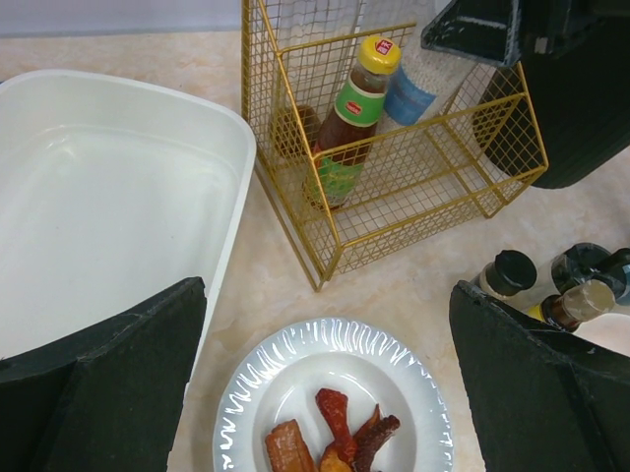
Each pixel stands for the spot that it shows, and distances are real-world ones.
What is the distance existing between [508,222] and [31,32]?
70.2 cm

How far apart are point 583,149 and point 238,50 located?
1.585 ft

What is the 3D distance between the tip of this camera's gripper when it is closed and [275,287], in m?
0.316

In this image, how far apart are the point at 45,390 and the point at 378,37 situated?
0.323 metres

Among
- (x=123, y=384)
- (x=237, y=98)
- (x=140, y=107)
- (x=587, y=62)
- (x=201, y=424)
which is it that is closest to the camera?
(x=123, y=384)

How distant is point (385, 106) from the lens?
1.276ft

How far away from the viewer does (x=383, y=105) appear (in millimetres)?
389

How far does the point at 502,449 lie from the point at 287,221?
1.346ft

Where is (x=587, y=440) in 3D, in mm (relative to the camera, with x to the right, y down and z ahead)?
(46, 34, 70)

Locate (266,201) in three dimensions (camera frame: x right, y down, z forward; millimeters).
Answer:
(-58, -42, 509)

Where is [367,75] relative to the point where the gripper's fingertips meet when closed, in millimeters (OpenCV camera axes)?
(38, -144, 178)

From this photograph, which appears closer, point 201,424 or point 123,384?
point 123,384

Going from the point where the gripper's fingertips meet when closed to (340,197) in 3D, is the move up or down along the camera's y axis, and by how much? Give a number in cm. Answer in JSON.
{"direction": "up", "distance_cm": 6.0}

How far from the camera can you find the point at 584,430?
7.1 centimetres

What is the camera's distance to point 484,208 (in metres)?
0.546

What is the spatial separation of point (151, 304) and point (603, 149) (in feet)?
1.848

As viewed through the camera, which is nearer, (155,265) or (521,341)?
(521,341)

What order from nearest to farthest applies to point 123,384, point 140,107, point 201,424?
point 123,384
point 201,424
point 140,107

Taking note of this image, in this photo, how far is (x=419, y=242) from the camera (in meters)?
0.513

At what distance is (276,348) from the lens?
39.1 cm

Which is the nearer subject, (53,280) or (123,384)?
(123,384)

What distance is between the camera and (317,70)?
42.8cm

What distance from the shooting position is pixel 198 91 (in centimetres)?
57.6

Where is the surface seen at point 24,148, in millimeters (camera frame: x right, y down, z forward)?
(-319, -95, 467)

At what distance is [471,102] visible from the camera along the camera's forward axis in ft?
2.118

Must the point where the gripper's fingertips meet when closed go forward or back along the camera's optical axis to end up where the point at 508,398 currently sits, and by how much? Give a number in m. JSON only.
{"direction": "back", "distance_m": 0.050}

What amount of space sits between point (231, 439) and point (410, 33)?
1.253ft
